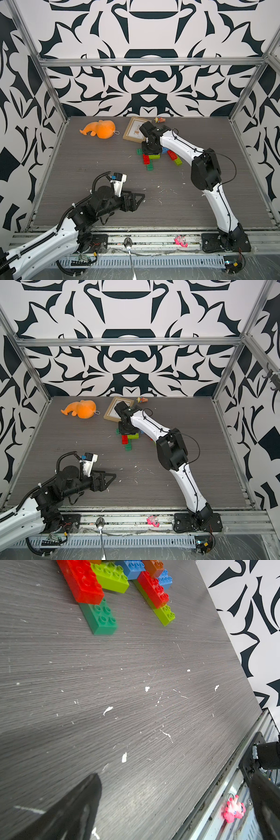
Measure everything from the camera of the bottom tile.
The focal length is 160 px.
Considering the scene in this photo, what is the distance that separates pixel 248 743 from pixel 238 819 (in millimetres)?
188

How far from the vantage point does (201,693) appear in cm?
35.0

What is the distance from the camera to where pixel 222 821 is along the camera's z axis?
25.9cm

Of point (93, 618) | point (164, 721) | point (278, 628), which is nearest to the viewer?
point (93, 618)

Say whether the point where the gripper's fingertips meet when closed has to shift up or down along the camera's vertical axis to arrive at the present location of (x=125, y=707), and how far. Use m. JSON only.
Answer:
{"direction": "up", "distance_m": 0.038}

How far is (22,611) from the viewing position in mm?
202

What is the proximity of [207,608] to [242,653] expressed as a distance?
0.251 meters

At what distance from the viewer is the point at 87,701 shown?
207 mm

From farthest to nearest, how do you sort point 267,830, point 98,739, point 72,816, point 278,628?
1. point 278,628
2. point 98,739
3. point 72,816
4. point 267,830

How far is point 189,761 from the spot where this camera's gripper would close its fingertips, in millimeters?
187

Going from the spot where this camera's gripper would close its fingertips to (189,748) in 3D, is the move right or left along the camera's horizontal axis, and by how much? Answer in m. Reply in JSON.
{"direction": "right", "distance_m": 0.070}

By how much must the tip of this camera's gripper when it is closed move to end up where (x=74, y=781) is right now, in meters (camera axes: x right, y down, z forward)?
(-0.082, 0.028, 0.080)

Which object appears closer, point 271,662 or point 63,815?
point 63,815

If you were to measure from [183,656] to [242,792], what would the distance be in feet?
1.047

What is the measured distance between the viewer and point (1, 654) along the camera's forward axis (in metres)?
0.180

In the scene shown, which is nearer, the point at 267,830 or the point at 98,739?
the point at 267,830

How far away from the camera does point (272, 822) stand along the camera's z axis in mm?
62

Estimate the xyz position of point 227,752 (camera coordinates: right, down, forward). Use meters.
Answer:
(0.204, 0.114, 0.333)

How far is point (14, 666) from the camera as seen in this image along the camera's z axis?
0.597 feet

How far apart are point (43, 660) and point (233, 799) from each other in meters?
0.359

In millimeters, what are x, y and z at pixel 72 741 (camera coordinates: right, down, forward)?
(-68, 41, 185)

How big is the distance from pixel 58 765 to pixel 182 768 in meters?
0.171

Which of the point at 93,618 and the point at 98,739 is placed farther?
the point at 93,618

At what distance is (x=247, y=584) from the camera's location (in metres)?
0.553

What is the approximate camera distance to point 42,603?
0.218m

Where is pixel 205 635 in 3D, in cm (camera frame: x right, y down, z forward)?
(21.0, -19.7, 46.6)

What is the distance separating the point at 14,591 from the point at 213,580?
2.521ft
